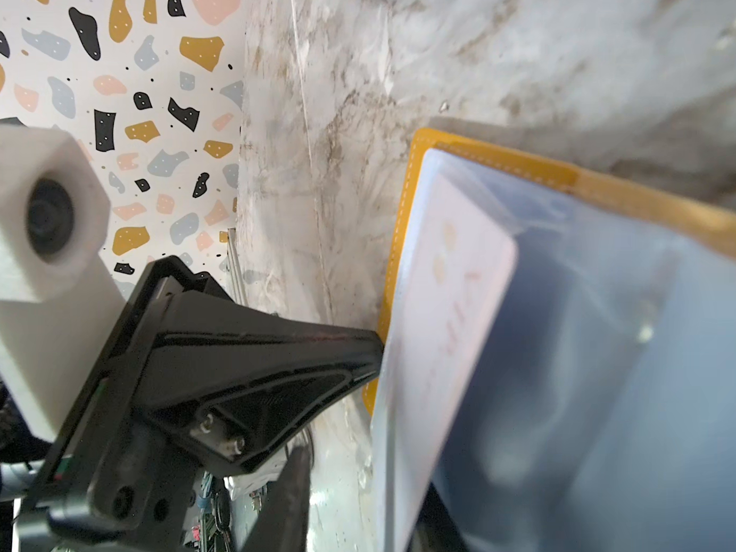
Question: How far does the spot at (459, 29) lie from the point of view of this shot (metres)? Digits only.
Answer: 0.098

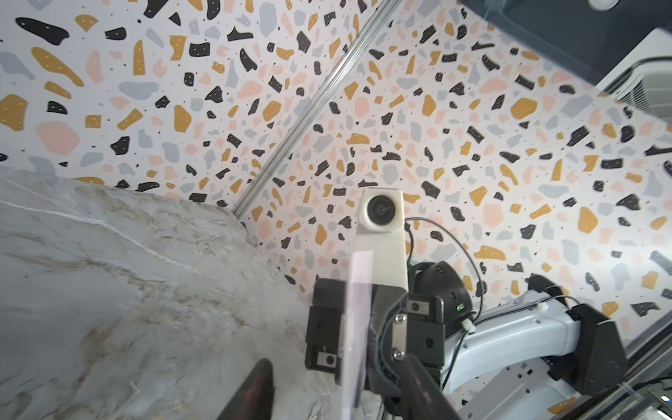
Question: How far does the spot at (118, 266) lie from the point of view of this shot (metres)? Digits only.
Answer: 0.415

